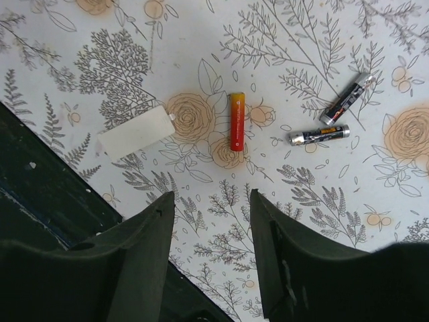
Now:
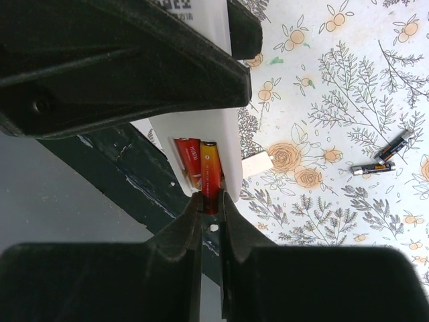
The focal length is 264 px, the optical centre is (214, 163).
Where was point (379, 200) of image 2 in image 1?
[331, 189]
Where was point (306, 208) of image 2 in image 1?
[230, 204]
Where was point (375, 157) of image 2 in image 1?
[321, 118]
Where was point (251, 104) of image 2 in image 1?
[134, 25]
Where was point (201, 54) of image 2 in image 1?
moved
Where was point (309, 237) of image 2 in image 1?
[237, 251]
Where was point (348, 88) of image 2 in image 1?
[275, 1]
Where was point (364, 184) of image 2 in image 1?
[309, 163]
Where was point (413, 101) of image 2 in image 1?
[367, 26]
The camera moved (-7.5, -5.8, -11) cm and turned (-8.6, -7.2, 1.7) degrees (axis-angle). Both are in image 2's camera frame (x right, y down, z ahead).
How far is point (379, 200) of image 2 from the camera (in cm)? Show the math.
Match in image 1: (331, 189)
Lens distortion: small
Corrected for the turn = (331, 189) rotated by (8.6, 7.2, -1.7) degrees = (373, 145)
Parallax in y = 145 - 200 = -55 px
Pixels from centre = 145 - 163 = -18 px
Depth = (focal length × move down - pixels from centre × move ahead) / parallax = (264 × (-5.8) - (-18) × (-11)) / (-55) = (-1531.2 - 198) / (-55) = -1729.2 / (-55) = 31.4 cm
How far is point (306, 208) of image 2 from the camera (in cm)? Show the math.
Match in image 1: (230, 204)
Lens distortion: small
Corrected for the turn = (230, 204) rotated by (8.6, 7.2, -1.7) degrees = (264, 163)
Parallax in y = 163 - 208 = -45 px
Pixels from centre = 163 - 163 = 0 px
Depth = (focal length × move down - pixels from centre × move ahead) / parallax = (264 × (-5.8) - 0 × (-11)) / (-45) = (-1531.2 - 0) / (-45) = -1531.2 / (-45) = 34.0 cm
